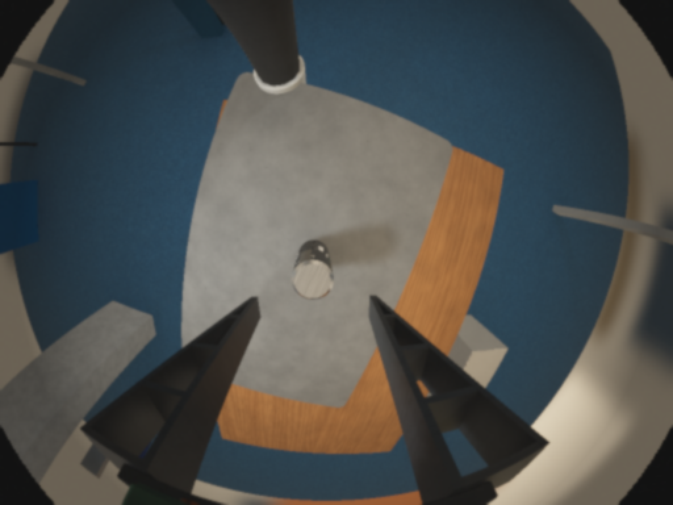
<question>Which of these is closer to the viewer: the can at pixel (313, 271) or the surface at (108, 166)?</question>
<answer>The can at pixel (313, 271)</answer>
<question>What depth would a depth sensor at the camera report for the surface at (96, 359)? (Unit: m)</question>
<answer>0.724 m</answer>
<question>Report the depth value at the surface at (540, 211). (Unit: m)</question>
<answer>1.371 m</answer>
<question>need distance the surface at (182, 178) to the can at pixel (313, 271)
(Unit: m)</question>
<answer>1.308 m</answer>
<question>Estimate the distance between the camera and the surface at (271, 145). (Unit: m)</question>
<answer>0.361 m</answer>
